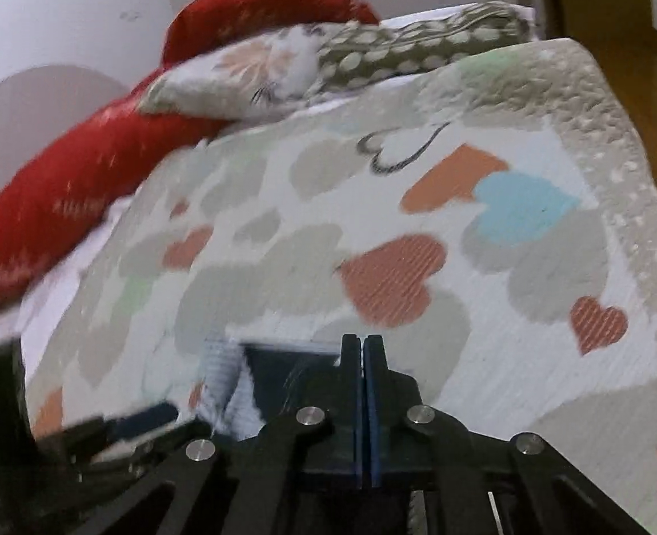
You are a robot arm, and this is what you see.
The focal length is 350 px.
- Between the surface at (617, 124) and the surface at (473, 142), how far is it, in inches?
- 6.8 in or so.
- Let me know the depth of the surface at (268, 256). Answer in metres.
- I'd estimate 0.369 m.
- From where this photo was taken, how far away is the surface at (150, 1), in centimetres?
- It's roughly 161.3 cm from the lens.
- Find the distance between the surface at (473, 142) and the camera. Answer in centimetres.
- About 34.8 cm from the camera.
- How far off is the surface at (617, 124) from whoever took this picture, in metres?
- Close to 0.256 m.
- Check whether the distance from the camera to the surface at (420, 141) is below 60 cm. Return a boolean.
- true
